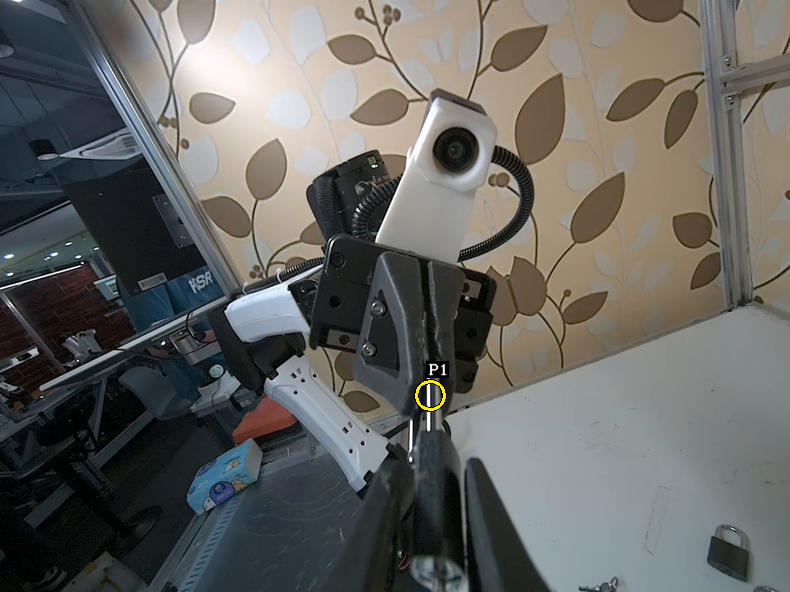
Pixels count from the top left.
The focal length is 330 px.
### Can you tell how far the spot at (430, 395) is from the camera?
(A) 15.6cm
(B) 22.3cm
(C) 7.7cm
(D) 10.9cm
D

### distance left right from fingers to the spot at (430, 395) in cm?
0.1cm to the right

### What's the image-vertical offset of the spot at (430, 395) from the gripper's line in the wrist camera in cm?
0.9cm up

